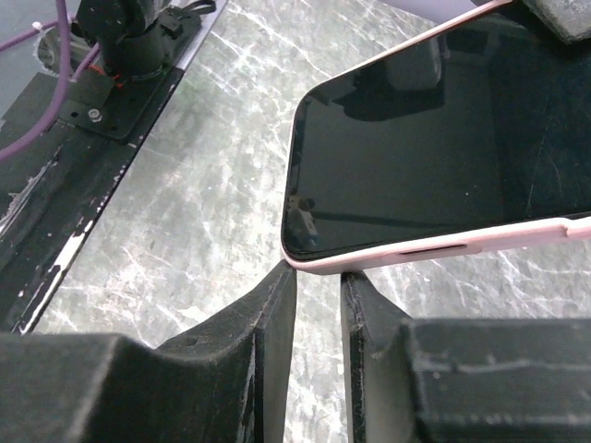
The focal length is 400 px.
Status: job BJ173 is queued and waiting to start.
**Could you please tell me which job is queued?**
BJ173

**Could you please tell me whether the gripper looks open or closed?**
Slightly open

**Range to the phone near (472, 137)? In millimetres, please.**
103 millimetres

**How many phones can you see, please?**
One phone

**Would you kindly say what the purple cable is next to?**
The purple cable is next to a black mechanical part fixed to a dark rail.

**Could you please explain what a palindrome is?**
A palindrome is a word or phrase that reads the same forwards and backwards.

